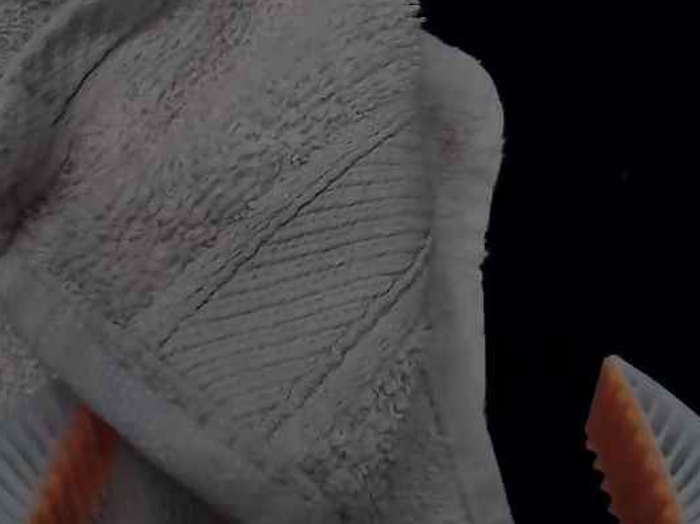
**Question:** Of pixel (181,377) and pixel (238,36), which sits deeper in the scene? Format: JSON
**Answer:** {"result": "pixel (238,36)"}

**Question:** Pixel (158,204) — depth? [millimeters] Format: JSON
**Answer:** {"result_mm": 93}

**Question:** Now determine: pixel (486,252) or pixel (659,483), which is farther from the camera? Format: JSON
**Answer:** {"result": "pixel (486,252)"}

**Question:** Compute the depth of pixel (68,348) in camera coordinates. [millimeters] Format: JSON
**Answer:** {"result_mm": 87}

**Question:** What is the distance between the camera and pixel (92,25)? [millimeters] Format: JSON
**Answer:** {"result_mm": 106}

